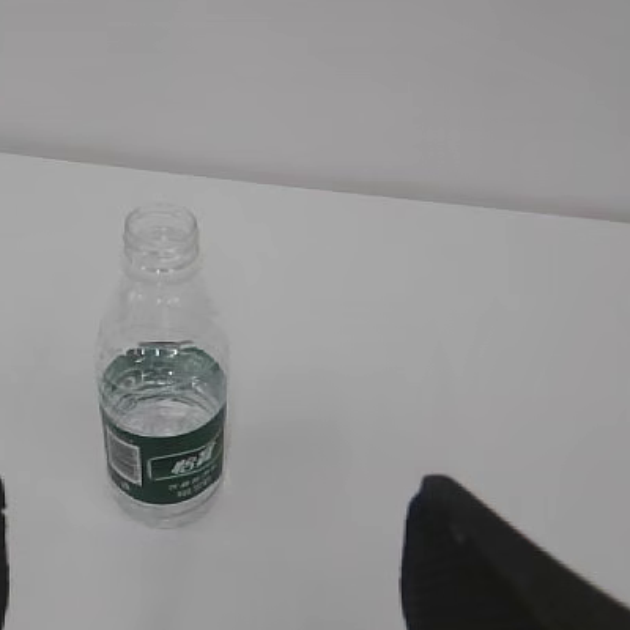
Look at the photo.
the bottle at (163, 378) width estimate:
6 centimeters
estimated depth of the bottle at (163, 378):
33 centimeters
